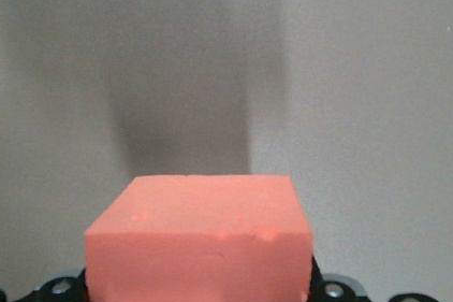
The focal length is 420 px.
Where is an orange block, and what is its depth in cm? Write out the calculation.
Location: (200, 259)
Edges: (86, 267), (310, 267)
Size in pixels = 310 − 86 = 224 px
True size ≈ 6.0 cm
Depth = focal length × true size ÷ size in pixels = 420 × 6.0 ÷ 224 = 11.2 cm
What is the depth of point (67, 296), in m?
0.110
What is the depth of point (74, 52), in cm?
22.1
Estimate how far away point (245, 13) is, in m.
0.223
